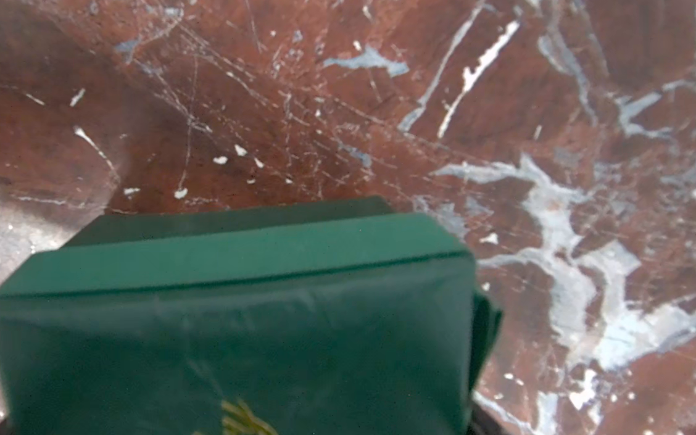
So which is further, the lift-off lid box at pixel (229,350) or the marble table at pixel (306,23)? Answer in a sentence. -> Of the lift-off lid box at pixel (229,350) and the marble table at pixel (306,23), the one farther from the camera is the marble table.
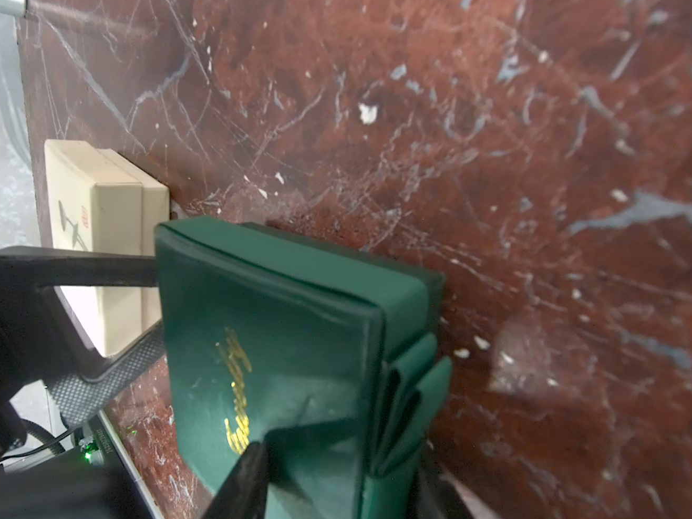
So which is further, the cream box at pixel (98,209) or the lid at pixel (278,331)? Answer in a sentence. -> Of the cream box at pixel (98,209) and the lid at pixel (278,331), the one farther from the camera is the cream box.
